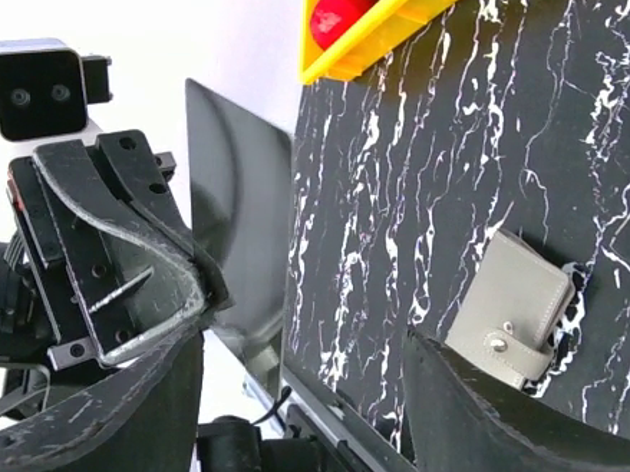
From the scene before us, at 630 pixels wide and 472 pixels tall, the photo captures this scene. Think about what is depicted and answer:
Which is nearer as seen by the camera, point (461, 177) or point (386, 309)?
point (461, 177)

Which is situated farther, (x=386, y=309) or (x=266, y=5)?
(x=266, y=5)

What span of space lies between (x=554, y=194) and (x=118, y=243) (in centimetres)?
27.9

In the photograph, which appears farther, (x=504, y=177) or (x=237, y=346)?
(x=237, y=346)

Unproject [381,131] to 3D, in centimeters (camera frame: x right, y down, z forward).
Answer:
(6.9, -10.9, 59.6)

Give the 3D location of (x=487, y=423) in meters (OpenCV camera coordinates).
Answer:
(0.025, 0.028, 0.081)

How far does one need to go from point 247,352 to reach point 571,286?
2.042ft

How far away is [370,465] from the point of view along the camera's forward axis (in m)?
0.536

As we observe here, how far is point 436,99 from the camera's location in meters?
0.510

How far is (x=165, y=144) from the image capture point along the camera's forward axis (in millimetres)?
797

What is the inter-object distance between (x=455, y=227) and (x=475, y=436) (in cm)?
39.3

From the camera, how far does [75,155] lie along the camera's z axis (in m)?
0.240

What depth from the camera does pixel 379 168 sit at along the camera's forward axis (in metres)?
0.589

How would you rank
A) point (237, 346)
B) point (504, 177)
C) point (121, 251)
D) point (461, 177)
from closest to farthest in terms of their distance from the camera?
point (121, 251), point (504, 177), point (461, 177), point (237, 346)

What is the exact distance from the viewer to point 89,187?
23.0cm

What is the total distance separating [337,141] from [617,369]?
0.447 meters

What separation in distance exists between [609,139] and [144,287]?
0.282 meters

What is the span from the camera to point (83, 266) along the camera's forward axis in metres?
0.233

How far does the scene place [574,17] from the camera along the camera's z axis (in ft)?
1.233

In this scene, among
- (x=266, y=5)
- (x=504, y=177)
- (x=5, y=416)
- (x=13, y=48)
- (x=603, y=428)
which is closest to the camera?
(x=13, y=48)

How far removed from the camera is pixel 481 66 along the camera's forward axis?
0.458m

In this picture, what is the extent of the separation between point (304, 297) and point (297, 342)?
61 millimetres

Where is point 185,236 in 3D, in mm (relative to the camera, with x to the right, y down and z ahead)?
(-48, 0, 209)
